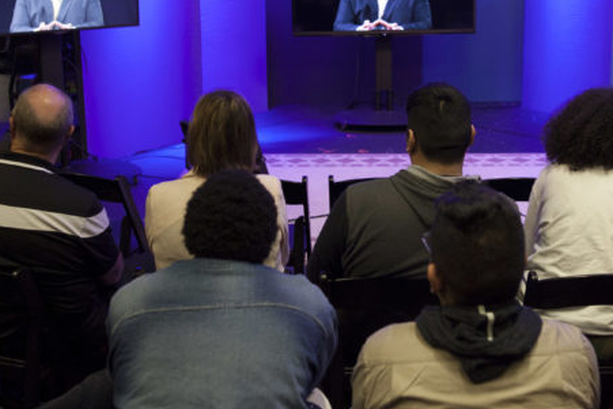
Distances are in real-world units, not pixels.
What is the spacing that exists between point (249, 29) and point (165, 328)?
6.41 m

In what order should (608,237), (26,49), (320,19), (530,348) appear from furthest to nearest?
(26,49), (320,19), (608,237), (530,348)

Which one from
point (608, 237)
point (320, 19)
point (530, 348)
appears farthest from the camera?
point (320, 19)

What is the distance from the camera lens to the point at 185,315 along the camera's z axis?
6.68ft

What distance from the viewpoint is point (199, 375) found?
1.96 meters

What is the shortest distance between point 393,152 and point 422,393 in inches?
217

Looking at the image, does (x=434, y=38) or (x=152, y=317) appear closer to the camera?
(x=152, y=317)

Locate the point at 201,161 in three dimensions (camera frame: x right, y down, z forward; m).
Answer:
(-0.34, -0.14, 3.29)

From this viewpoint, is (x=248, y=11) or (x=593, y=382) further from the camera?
(x=248, y=11)

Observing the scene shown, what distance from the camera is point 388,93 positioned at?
322 inches

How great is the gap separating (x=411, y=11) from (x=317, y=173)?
1762mm

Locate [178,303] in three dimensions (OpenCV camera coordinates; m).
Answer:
(-0.25, 0.20, 2.06)

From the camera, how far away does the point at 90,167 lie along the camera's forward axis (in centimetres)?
687

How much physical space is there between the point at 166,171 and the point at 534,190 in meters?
4.23

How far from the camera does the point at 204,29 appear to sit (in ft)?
25.8

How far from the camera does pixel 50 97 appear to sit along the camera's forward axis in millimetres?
3300

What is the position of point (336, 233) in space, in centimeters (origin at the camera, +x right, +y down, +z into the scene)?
(9, 8, 295)

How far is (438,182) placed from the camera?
9.42ft

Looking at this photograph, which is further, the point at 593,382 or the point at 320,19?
the point at 320,19

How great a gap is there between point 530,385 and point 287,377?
0.48 meters

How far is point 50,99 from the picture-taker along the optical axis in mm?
3285

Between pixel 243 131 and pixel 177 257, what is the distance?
50 cm

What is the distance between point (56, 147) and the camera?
3344mm
